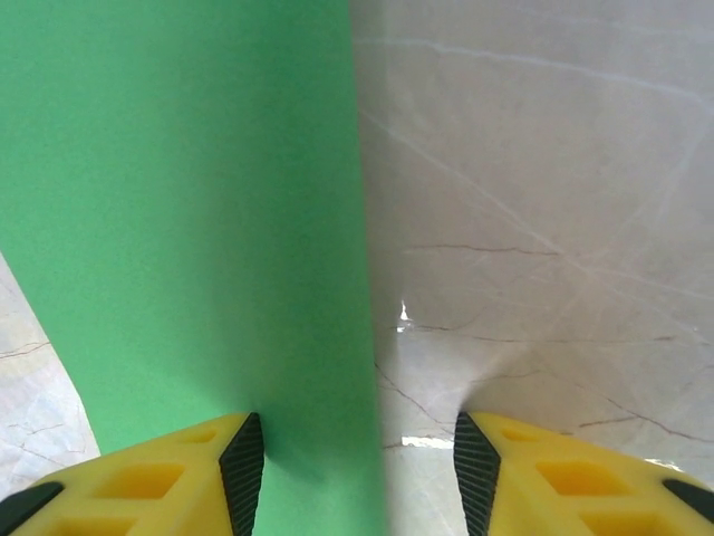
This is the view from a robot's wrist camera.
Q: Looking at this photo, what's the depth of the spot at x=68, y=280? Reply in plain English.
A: Roughly 101 mm from the viewpoint.
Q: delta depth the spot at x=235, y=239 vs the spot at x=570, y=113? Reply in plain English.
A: 22 mm, approximately.
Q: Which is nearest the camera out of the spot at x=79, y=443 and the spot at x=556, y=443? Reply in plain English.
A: Closer: the spot at x=556, y=443
